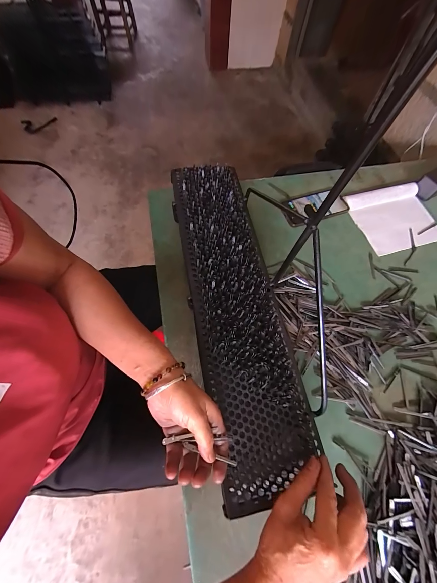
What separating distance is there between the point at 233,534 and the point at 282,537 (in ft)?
0.464

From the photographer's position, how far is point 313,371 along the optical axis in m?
0.428

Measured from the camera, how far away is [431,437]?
0.383 meters

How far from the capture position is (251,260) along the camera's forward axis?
424 millimetres

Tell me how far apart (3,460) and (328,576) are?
0.986 feet

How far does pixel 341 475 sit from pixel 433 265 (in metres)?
0.509

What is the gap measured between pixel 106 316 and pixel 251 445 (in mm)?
258

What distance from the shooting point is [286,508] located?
24.5 cm

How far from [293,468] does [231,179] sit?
1.680ft

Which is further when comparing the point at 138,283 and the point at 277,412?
the point at 138,283

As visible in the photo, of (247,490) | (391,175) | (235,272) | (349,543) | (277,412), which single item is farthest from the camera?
(391,175)

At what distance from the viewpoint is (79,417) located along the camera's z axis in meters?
0.358

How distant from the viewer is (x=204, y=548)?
12.51 inches

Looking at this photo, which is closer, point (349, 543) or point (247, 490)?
point (349, 543)

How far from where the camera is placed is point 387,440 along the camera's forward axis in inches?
15.19

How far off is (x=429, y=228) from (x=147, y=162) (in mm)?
1524

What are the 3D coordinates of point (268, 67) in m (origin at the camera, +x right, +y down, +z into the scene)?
(0.400, -1.795, 1.898)

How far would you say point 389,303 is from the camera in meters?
0.489

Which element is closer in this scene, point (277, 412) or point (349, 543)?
point (349, 543)

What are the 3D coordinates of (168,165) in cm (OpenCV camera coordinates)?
(-30.9, -78.1, 146.6)

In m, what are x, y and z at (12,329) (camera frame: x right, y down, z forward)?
(-0.188, 0.034, 0.216)

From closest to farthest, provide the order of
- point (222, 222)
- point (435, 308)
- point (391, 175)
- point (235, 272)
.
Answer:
point (235, 272) → point (222, 222) → point (435, 308) → point (391, 175)

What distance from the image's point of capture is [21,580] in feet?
2.338
